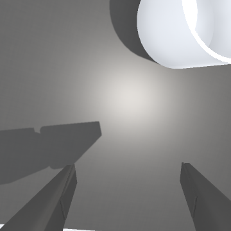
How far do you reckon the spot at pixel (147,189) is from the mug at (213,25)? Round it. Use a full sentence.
Going straight from the spot at pixel (147,189) to the mug at (213,25) covers 0.20 metres.
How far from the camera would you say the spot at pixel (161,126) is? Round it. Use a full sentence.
The estimated depth of the spot at pixel (161,126) from the camera is 0.23 metres.
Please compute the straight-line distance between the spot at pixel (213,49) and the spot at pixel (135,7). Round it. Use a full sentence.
Taking depth into account, the spot at pixel (213,49) and the spot at pixel (135,7) are 0.09 metres apart.
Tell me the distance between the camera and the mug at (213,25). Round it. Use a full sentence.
The range from the camera to the mug at (213,25) is 0.23 metres.
